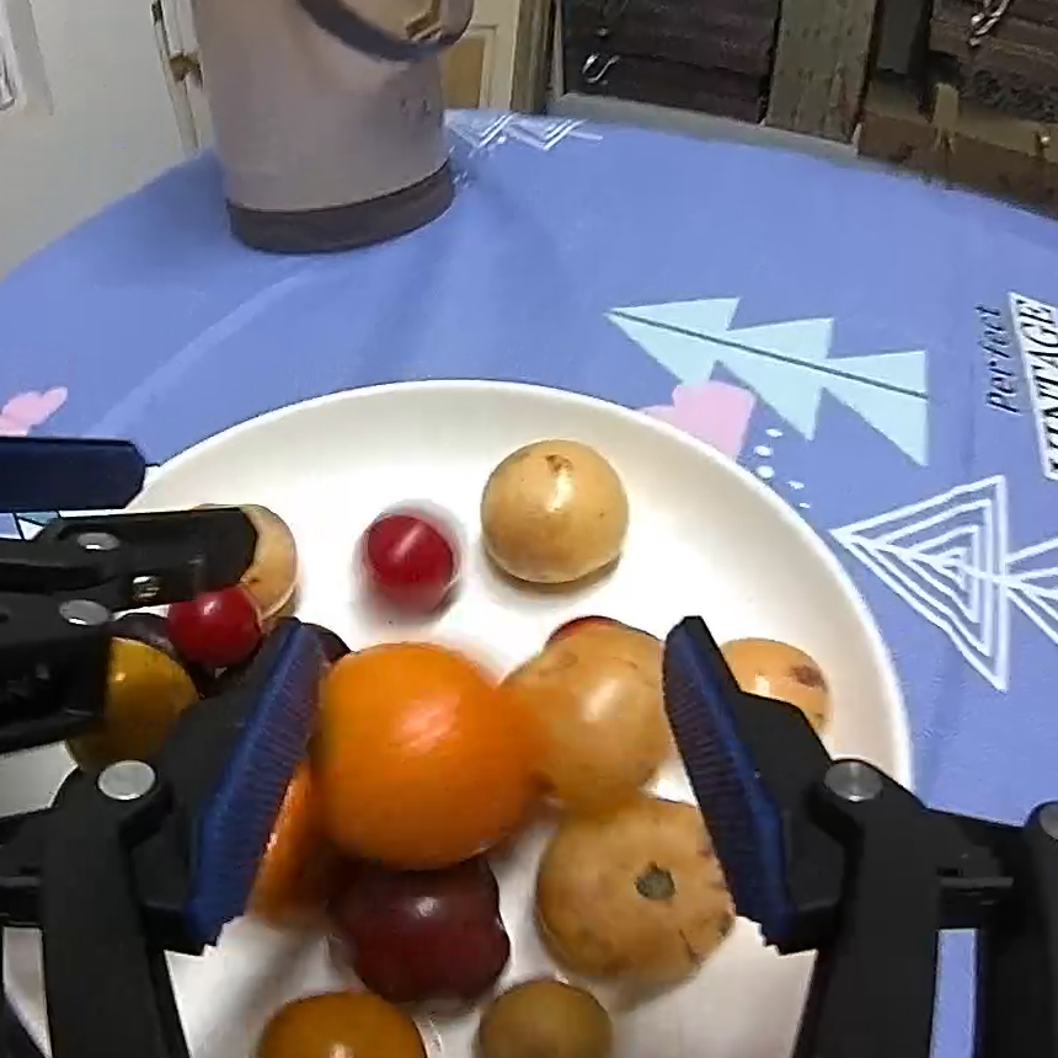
Should the operator aim the camera further right or left to push the plate @ (x=715, y=545) out of the frame sooner?
Answer:
left
Would tapping the plate @ (x=715, y=545) from the left move it closer to the middle of the image?
Answer:
no
